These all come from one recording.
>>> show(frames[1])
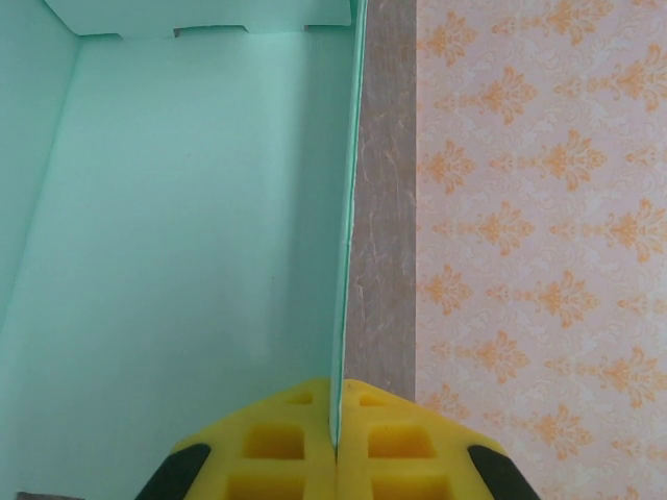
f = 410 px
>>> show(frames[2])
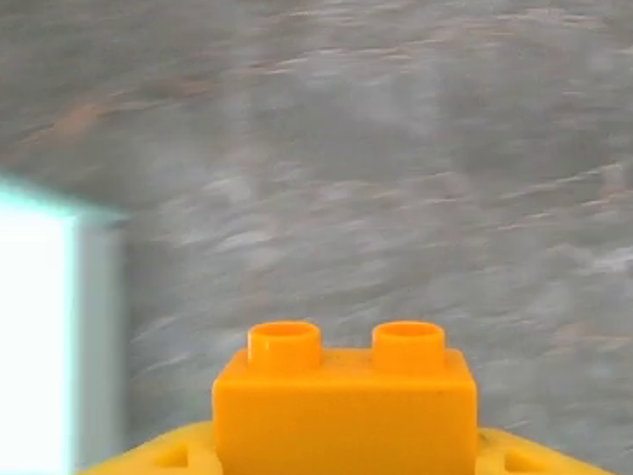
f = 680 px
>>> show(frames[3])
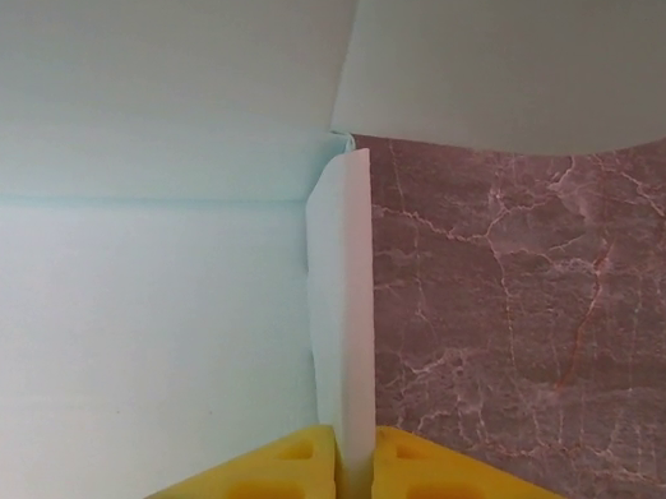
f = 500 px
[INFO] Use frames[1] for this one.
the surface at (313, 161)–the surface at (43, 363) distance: 10.5 cm.
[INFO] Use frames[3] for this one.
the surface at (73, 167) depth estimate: 10.0 cm.
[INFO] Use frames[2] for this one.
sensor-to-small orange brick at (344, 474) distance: 8.0 cm.
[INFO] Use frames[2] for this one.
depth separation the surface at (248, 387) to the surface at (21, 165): 17.9 cm.
